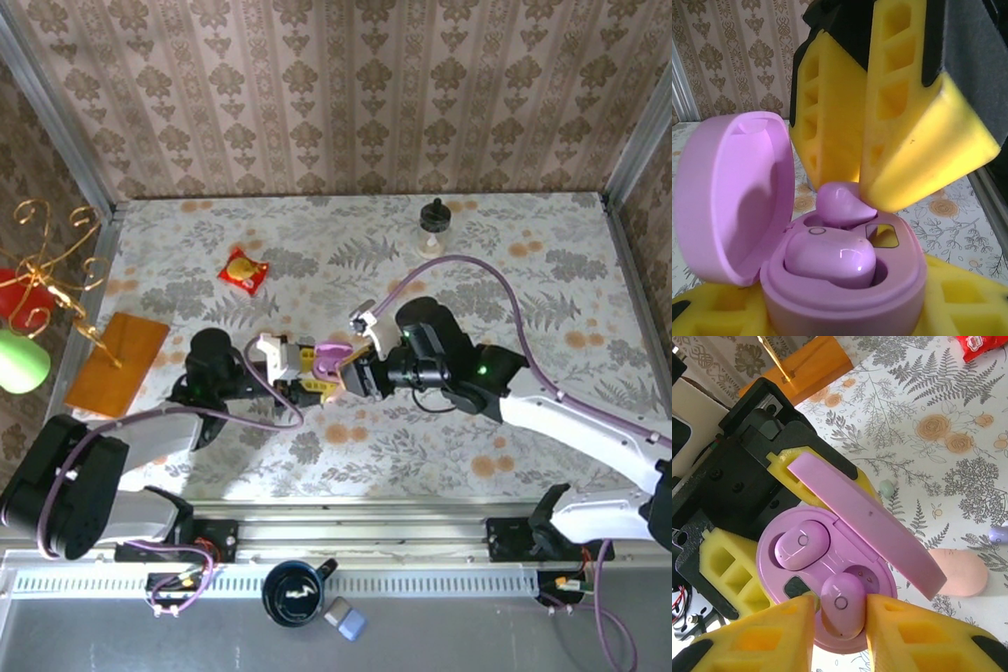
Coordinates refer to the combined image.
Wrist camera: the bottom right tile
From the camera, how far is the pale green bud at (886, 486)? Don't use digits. Thirty-two centimetres.
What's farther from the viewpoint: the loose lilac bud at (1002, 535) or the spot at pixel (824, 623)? The loose lilac bud at (1002, 535).
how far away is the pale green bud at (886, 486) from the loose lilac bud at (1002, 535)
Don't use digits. Thirteen centimetres.
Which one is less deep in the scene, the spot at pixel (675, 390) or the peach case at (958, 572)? The spot at pixel (675, 390).
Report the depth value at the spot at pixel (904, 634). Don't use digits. Seven centimetres.
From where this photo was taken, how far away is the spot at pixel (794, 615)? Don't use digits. Eight centimetres.
